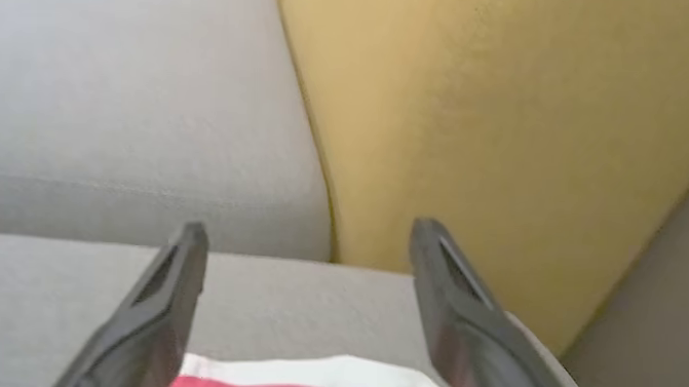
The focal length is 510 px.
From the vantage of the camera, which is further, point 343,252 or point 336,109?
point 336,109

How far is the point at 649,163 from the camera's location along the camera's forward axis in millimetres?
475

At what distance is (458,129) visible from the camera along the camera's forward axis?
43.8 centimetres

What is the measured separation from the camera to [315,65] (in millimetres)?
793

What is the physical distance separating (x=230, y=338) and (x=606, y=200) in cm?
37.6

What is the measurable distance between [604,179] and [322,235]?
0.889 ft

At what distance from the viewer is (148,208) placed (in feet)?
1.496

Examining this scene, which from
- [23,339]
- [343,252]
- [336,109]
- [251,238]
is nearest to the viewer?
[23,339]

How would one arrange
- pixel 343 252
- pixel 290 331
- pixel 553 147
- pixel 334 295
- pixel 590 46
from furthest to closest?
pixel 343 252, pixel 553 147, pixel 590 46, pixel 334 295, pixel 290 331

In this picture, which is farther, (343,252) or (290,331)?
(343,252)

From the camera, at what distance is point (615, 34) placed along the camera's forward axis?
40.2 cm

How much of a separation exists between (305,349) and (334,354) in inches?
0.71

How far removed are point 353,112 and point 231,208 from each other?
0.598 ft

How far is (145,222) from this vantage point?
455mm

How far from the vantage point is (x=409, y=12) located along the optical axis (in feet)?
1.554

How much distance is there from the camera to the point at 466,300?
85 mm

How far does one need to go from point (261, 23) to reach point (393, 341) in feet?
2.565

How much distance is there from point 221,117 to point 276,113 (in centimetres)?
8.9

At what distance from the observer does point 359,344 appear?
32.2 cm

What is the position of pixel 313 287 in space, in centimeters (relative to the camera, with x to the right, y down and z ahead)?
(-2.2, 6.8, 36.2)

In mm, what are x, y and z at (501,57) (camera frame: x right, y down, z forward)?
(122, -106, 406)

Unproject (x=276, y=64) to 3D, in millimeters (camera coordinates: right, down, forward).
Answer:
(-108, -204, 795)

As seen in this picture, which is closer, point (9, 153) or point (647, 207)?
point (9, 153)
